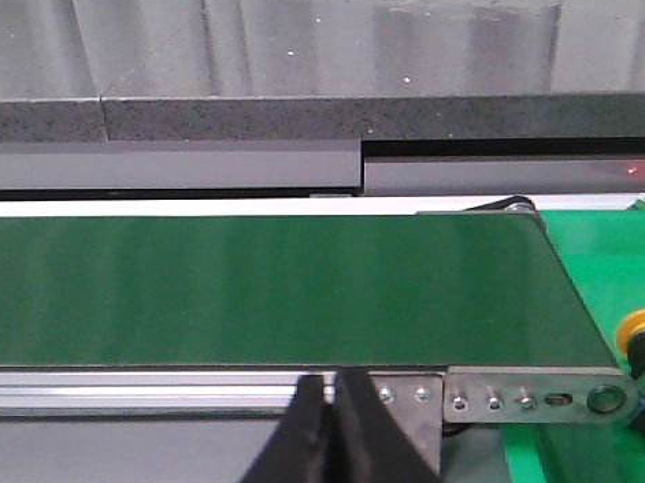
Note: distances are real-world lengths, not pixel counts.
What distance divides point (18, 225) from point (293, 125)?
24.1 cm

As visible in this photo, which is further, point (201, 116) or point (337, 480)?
point (201, 116)

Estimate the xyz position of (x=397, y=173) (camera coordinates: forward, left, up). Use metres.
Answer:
(0.609, -0.068, 0.062)

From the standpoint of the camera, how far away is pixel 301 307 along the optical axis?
1.101 ft

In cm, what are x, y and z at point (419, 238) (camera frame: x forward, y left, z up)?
(39.4, -5.7, 0.2)

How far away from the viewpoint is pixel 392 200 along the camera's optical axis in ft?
1.992

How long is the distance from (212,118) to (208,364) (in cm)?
31.8

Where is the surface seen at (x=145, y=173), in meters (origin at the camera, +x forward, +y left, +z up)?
(0.609, 0.159, 0.062)

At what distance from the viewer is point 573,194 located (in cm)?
60.4

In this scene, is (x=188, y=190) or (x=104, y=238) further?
(x=188, y=190)

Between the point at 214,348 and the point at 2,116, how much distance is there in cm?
37.5

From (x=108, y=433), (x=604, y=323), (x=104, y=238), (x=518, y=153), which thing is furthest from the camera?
(x=518, y=153)

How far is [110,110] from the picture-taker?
1.861 feet

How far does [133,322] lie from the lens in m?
0.326

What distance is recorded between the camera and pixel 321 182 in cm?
61.5

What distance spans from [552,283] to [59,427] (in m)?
0.271

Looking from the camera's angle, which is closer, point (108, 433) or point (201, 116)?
point (108, 433)

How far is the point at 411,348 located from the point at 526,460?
68mm

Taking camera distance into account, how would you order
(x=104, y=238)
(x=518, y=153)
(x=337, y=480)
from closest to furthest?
(x=337, y=480)
(x=104, y=238)
(x=518, y=153)

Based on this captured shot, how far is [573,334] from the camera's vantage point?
309 mm

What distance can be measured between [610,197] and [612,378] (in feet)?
1.163

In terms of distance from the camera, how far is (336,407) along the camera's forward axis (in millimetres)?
100

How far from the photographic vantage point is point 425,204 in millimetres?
597
